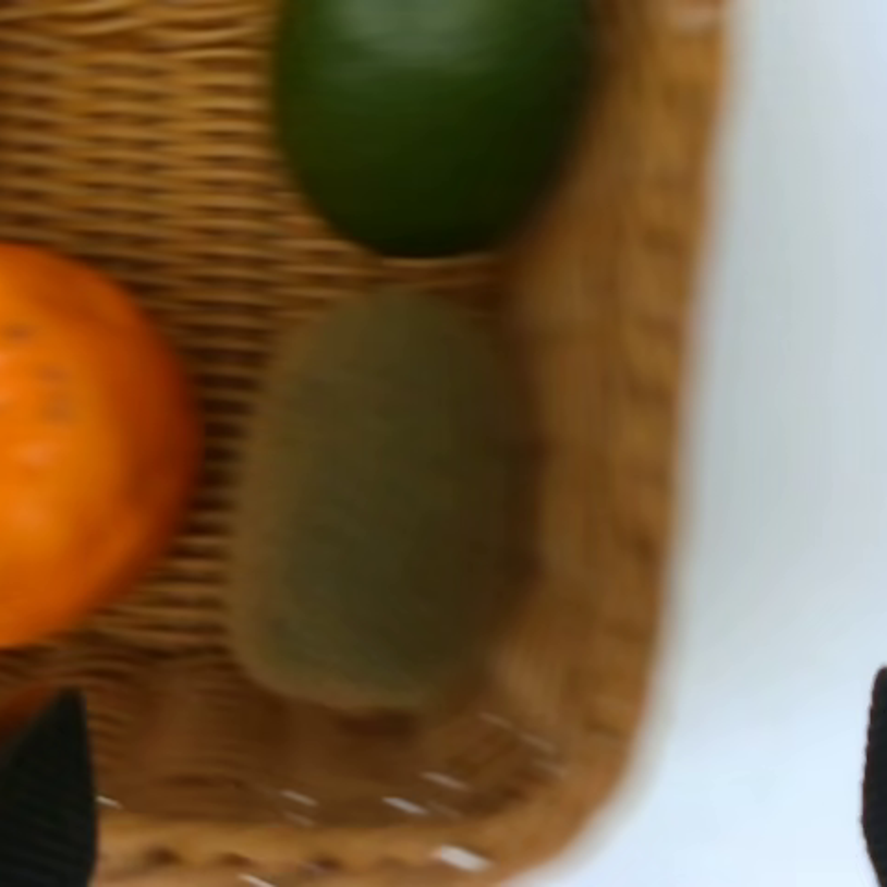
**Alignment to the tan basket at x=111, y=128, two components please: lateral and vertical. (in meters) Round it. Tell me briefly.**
Go 0.08m left and 0.05m up.

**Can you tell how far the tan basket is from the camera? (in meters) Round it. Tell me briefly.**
It's about 0.25m away.

